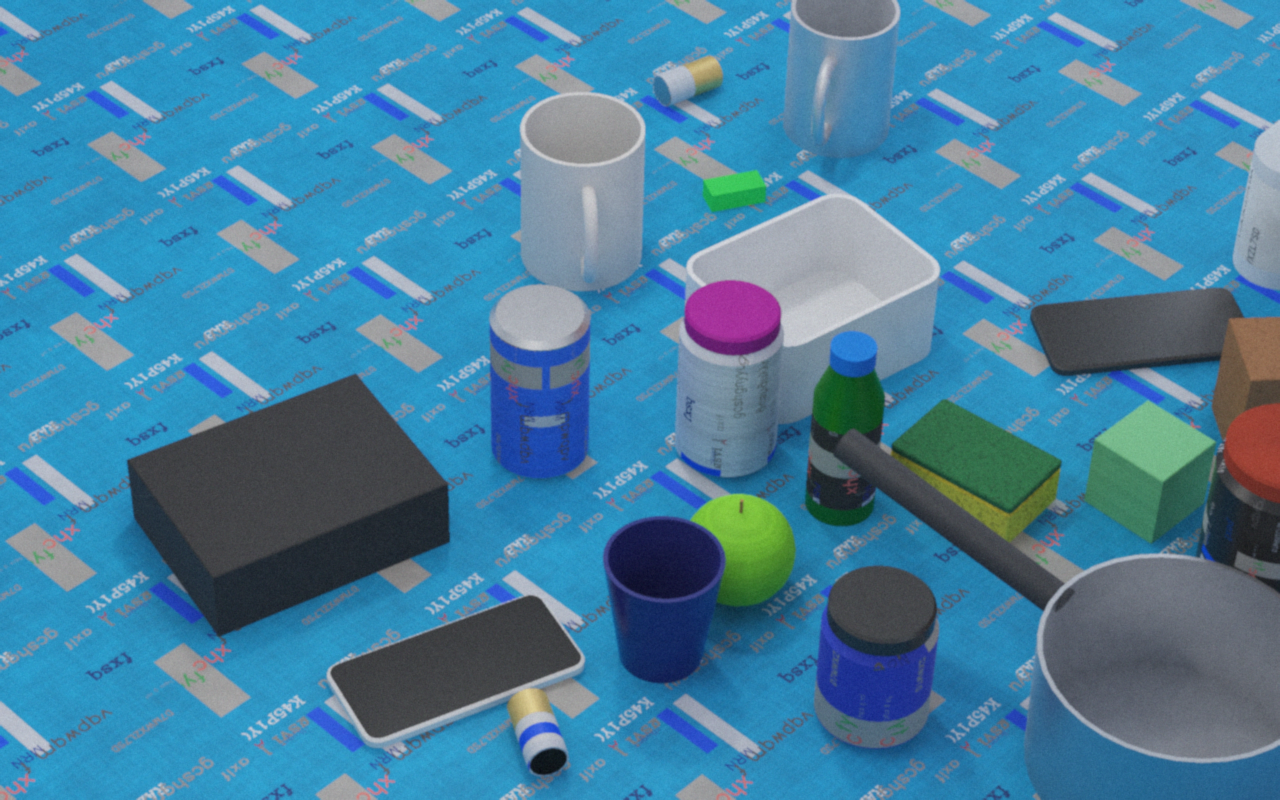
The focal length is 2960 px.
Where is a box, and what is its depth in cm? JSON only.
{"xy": [288, 503], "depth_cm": 189.0}
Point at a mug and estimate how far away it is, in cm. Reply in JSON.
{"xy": [582, 201], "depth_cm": 208.7}
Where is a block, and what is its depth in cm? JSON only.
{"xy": [734, 191], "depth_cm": 220.9}
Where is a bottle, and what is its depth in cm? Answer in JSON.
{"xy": [832, 418], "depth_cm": 190.4}
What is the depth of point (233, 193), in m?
2.218
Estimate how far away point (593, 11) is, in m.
2.410
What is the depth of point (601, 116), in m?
2.141
